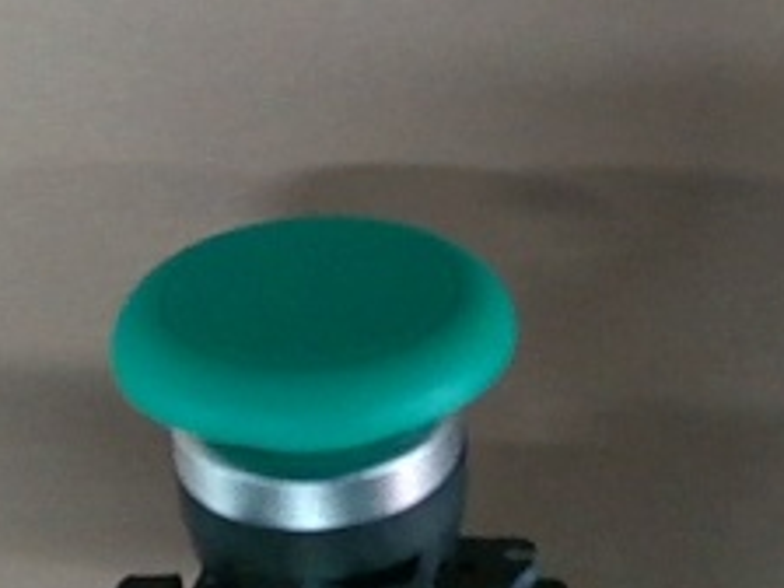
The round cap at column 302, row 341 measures 4 cm across.
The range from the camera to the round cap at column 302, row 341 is 13 cm.
